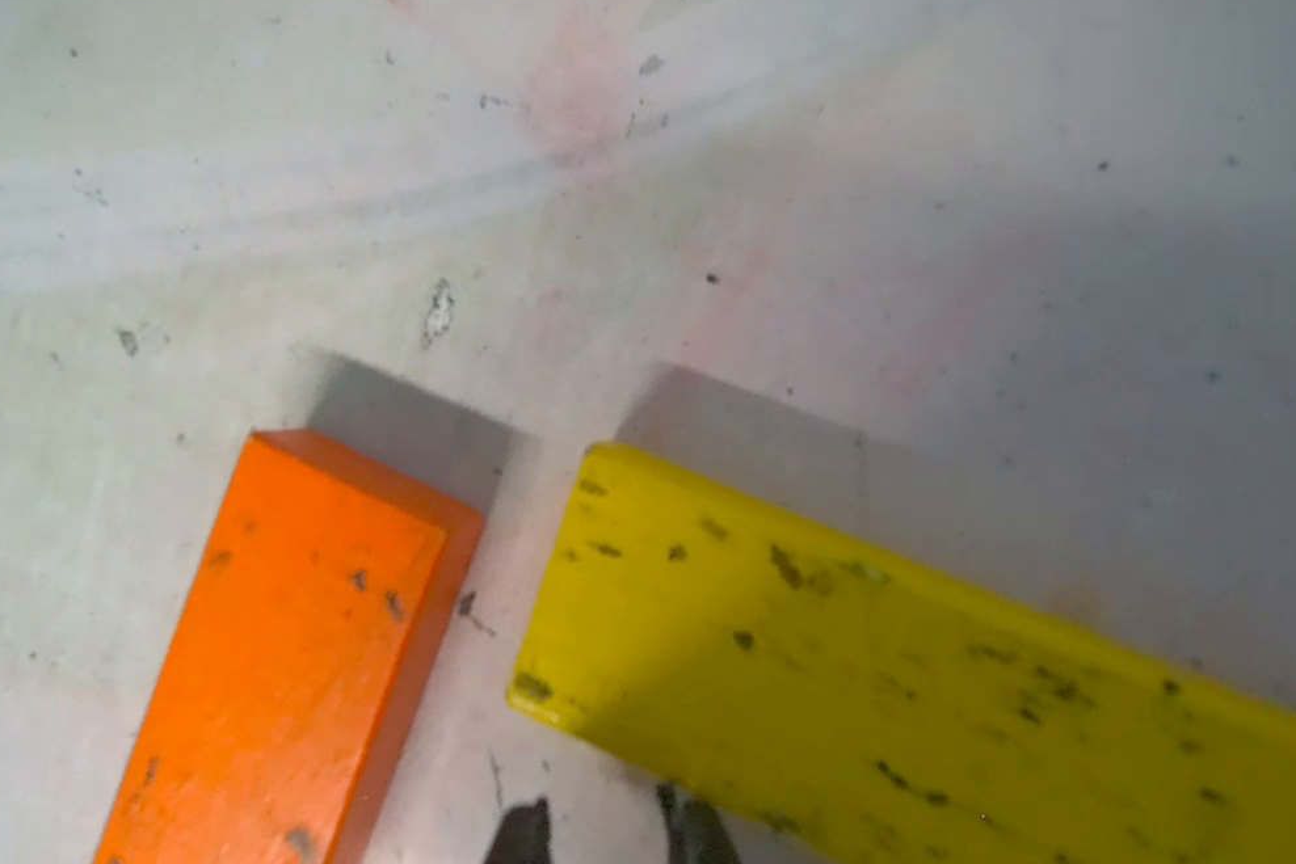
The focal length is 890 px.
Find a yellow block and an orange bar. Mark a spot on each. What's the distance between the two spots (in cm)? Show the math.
Yellow block: at (992, 750), depth ~ 8.9 cm
Orange bar: at (270, 750), depth ~ 10.5 cm
Gap in the image plane ~ 7.9 cm
Depth gap = 10.5 - 8.9 = 1.6 cm
Distance = sqrt(gap in the image plane**2 + depth gap**2) = sqrt(7.9**2 + 1.6**2) = 8.1 cm
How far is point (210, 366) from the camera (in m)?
0.126
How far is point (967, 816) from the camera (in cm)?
8.9
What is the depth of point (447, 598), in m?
0.111
